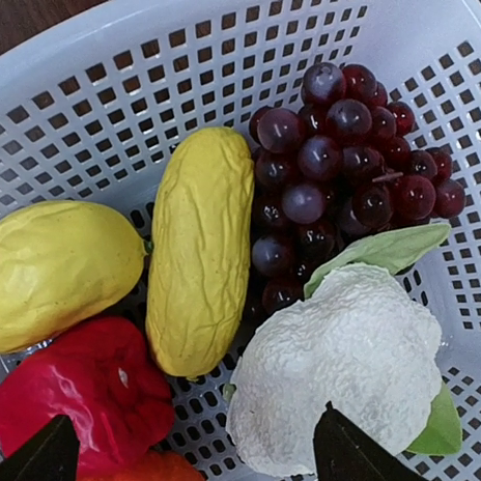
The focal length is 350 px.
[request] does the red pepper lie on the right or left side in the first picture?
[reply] left
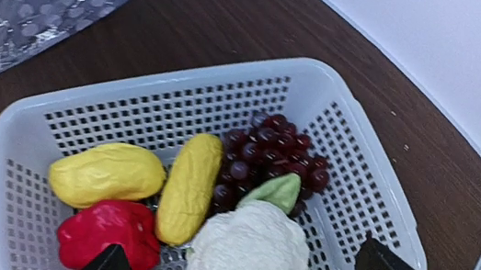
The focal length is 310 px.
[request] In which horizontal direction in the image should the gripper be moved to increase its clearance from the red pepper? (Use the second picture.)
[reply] right
